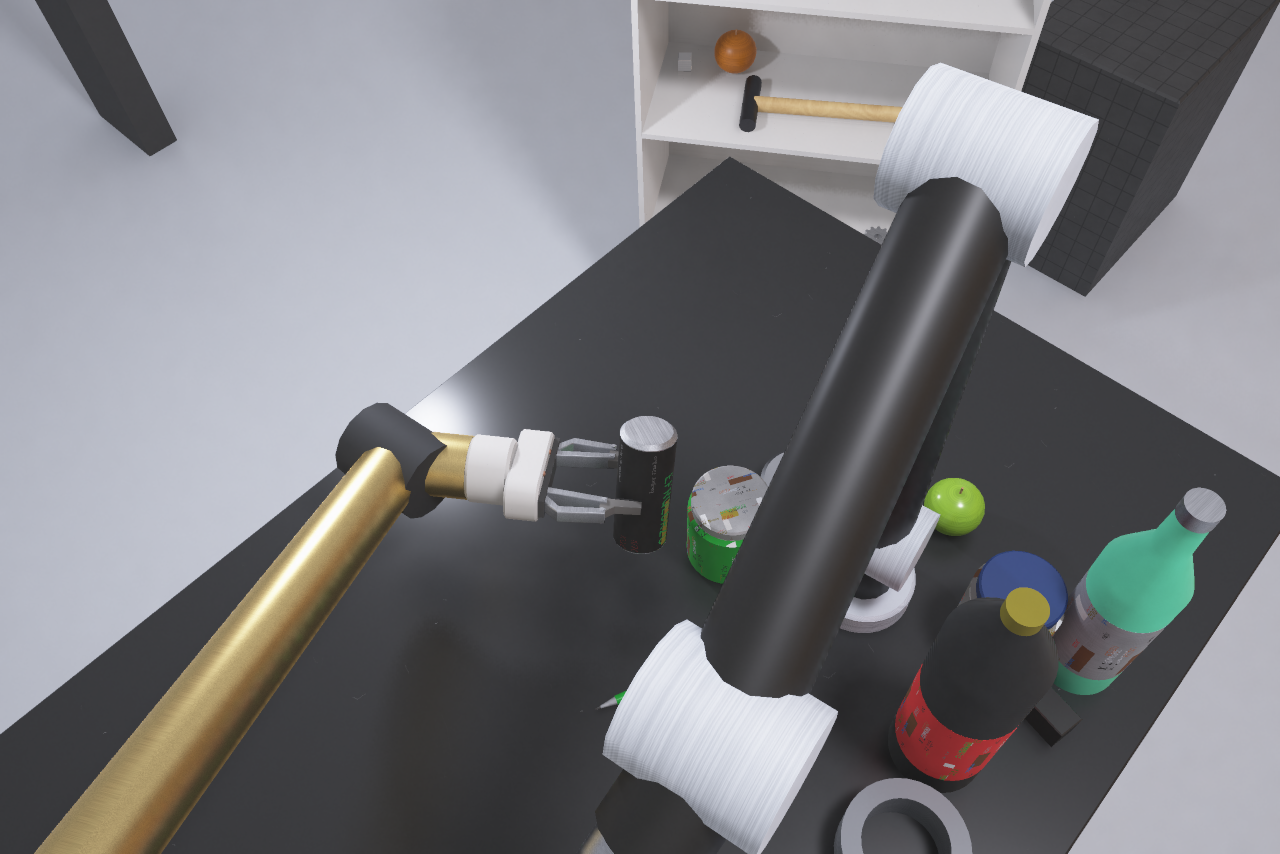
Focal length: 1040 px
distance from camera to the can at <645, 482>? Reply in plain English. The can at <645, 482> sits 37.5 inches from the camera.
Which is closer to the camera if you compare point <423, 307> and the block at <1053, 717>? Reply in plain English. Point <423, 307> and the block at <1053, 717> differ in depth, and the closer of them is the block at <1053, 717>.
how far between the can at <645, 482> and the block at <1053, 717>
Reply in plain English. As the crow flies, the can at <645, 482> to the block at <1053, 717> is 17.1 inches.
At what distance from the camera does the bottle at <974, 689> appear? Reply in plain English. From where the picture was taken, the bottle at <974, 689> is about 30.1 inches away.
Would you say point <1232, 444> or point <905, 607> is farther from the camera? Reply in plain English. Of the pair point <1232, 444> and point <905, 607>, the one farther out is point <1232, 444>.
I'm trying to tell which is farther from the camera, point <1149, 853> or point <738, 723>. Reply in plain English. Comparing how far point <1149, 853> and point <738, 723> are from the camera, the farther is point <1149, 853>.
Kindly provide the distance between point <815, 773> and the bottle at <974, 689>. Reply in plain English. Going straight from point <815, 773> to the bottle at <974, 689> covers 10.0 inches.
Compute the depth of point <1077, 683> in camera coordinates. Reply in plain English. Judging by eye, point <1077, 683> is 38.7 inches from the camera.
